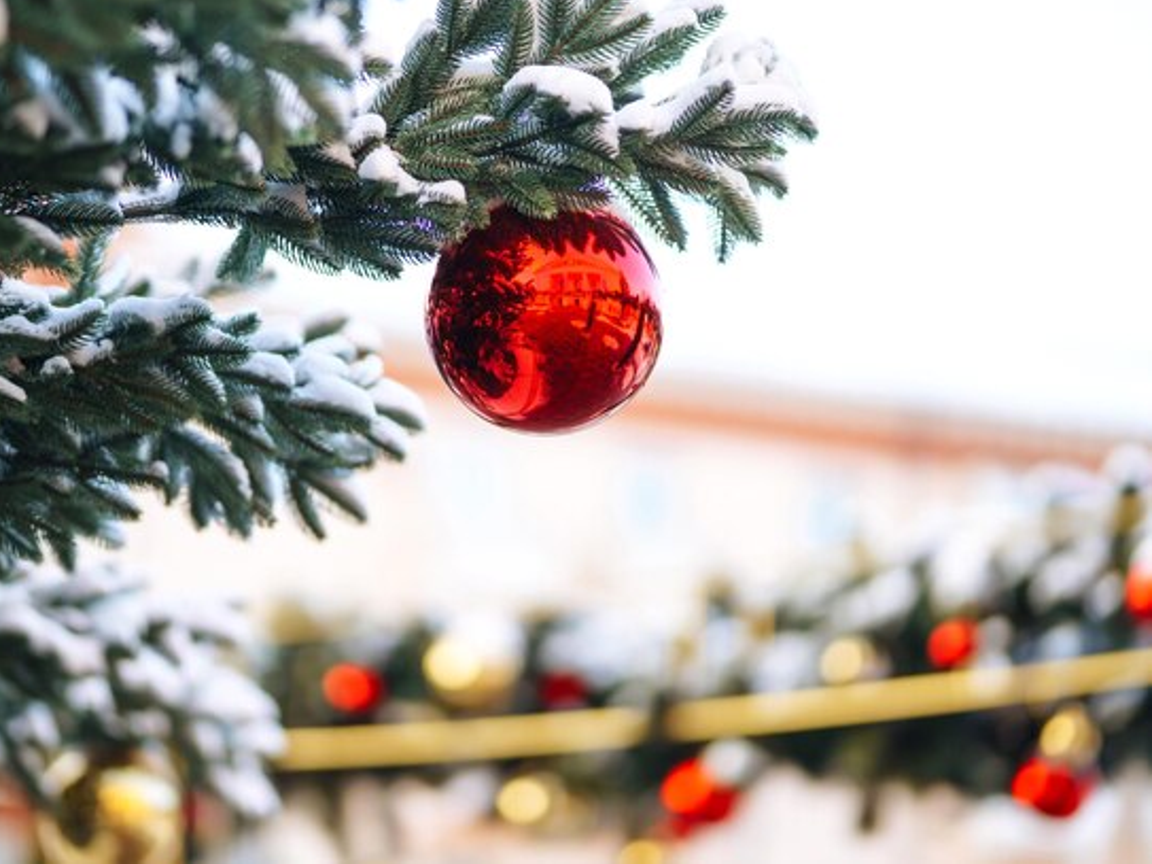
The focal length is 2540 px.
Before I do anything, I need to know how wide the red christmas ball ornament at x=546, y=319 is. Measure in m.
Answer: 0.100
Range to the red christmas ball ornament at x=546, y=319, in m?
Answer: 1.084
